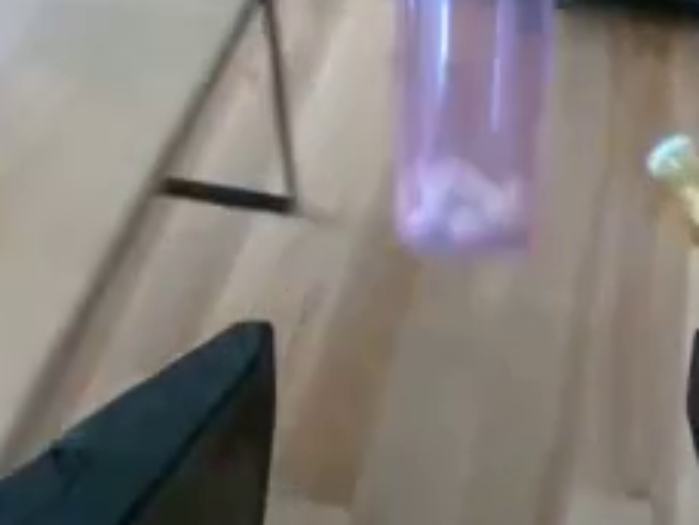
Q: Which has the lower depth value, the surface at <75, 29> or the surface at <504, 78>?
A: The surface at <504, 78>.
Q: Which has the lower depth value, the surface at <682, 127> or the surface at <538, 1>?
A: The surface at <538, 1>.
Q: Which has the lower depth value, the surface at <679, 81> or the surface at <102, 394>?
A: The surface at <102, 394>.
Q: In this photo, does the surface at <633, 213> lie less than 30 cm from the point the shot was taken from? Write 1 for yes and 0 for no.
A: 0
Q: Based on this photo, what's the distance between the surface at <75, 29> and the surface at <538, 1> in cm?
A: 29.4 cm.
